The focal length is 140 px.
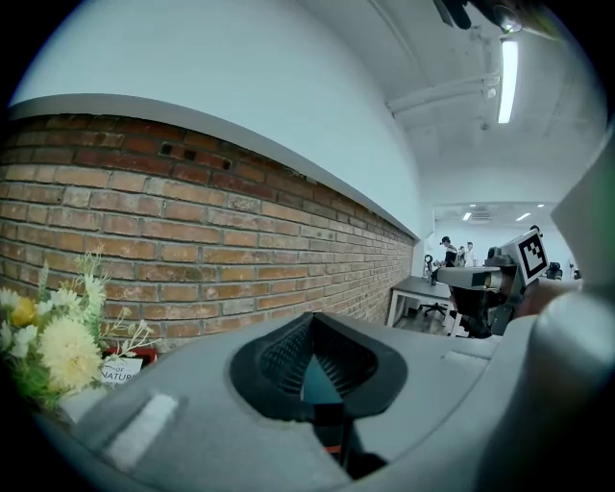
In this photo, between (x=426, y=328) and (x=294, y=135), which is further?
(x=426, y=328)

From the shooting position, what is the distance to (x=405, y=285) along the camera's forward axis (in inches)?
61.96

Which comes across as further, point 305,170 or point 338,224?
point 338,224

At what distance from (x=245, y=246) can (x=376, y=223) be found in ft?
3.441

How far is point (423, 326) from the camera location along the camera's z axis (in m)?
1.840

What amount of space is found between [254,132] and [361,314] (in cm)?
127.5

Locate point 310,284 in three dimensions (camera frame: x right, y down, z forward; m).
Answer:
(0.008, 0.194, 0.673)

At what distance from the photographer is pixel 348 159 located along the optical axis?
0.608 metres

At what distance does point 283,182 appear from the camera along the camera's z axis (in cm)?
55.3

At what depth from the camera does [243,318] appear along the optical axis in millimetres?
460

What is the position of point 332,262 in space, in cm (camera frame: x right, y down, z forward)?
(12.3, 10.1, 77.2)

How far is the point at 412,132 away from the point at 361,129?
2060mm

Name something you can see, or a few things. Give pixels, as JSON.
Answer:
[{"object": "teal box", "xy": [317, 381]}]

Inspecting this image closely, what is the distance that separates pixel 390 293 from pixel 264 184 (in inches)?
68.37

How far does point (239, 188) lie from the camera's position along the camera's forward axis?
44.2 cm

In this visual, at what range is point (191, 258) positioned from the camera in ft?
1.163

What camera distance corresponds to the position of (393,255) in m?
1.513

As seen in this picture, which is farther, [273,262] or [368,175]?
[368,175]
